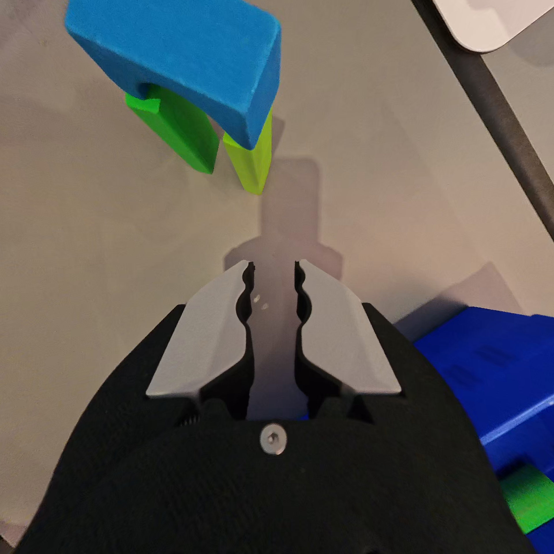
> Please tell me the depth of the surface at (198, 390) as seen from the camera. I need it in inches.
~2.5 in.
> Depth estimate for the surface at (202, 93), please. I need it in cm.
~7.5 cm.
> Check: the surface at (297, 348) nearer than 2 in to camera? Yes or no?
No.
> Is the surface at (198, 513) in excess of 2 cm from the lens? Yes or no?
Yes.
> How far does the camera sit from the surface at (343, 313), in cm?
~9.1 cm.
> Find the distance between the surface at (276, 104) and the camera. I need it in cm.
~18.5 cm.
